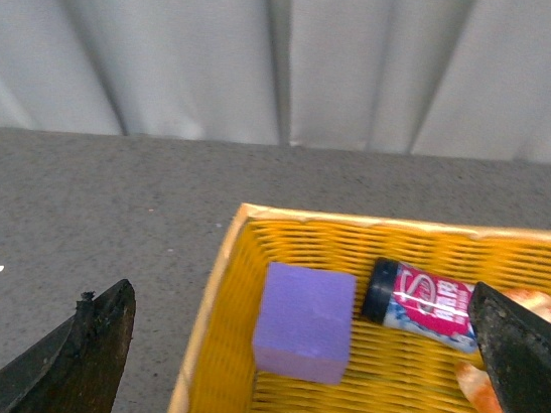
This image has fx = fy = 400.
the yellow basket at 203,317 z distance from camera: 25.1 cm
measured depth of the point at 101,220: 38.5 cm
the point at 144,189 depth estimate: 40.7 cm
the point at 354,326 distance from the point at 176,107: 28.2 cm
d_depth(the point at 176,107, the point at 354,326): 12.2 cm
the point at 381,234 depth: 29.6 cm
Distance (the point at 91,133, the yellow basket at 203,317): 31.4 cm
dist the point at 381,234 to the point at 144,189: 24.1 cm
